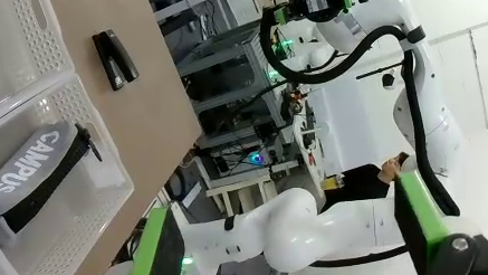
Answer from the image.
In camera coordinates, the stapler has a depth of 28.5 in.
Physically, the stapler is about 4.2 in in length.
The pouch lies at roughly 18.5 in from the camera.
